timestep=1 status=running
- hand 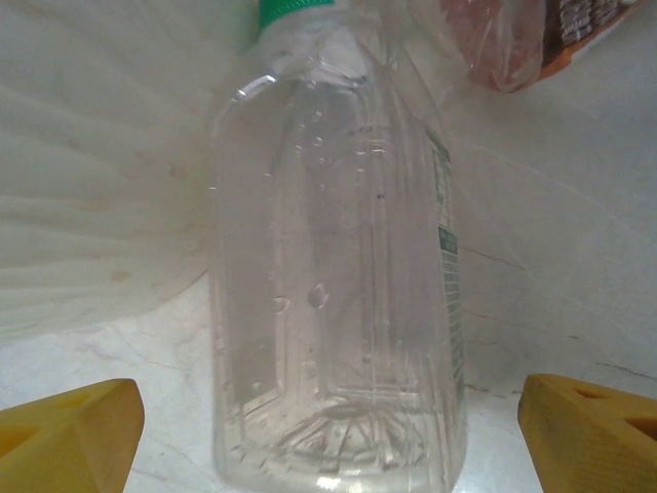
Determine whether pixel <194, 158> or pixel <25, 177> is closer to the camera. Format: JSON {"estimate": "pixel <25, 177>"}
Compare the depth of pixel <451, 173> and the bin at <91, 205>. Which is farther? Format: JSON {"estimate": "pixel <451, 173>"}
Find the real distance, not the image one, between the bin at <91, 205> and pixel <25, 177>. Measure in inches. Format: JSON {"estimate_in": 0.7}
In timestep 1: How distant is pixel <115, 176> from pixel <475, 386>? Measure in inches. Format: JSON {"estimate_in": 4.6}
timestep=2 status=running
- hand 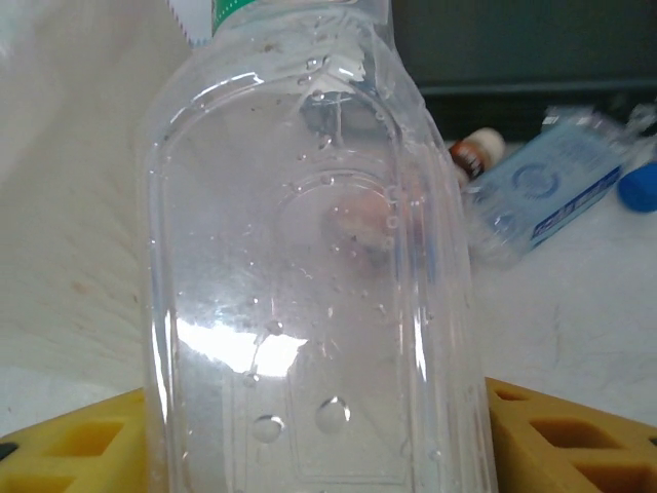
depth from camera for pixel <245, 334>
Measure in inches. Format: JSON {"estimate_in": 3.0}
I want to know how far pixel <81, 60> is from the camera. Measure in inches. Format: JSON {"estimate_in": 5.7}
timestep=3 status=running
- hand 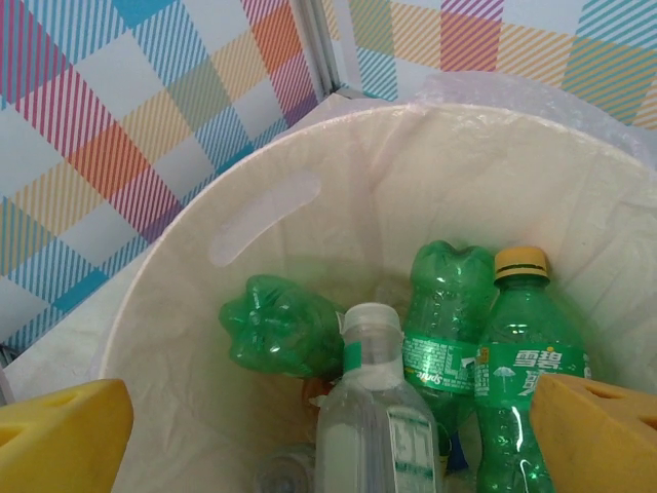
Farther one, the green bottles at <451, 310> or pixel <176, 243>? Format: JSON {"estimate": "green bottles at <451, 310>"}
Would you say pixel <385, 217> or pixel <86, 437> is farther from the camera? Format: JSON {"estimate": "pixel <385, 217>"}
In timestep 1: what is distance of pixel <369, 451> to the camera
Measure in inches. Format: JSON {"estimate_in": 3.1}
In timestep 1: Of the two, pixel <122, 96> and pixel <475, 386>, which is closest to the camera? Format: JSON {"estimate": "pixel <122, 96>"}
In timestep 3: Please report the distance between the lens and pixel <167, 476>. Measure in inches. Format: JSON {"estimate_in": 7.3}
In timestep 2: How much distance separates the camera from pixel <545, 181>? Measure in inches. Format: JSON {"estimate_in": 10.3}
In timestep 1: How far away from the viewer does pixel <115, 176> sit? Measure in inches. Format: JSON {"estimate_in": 3.9}
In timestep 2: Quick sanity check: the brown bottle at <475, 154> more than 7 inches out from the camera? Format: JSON {"estimate": true}
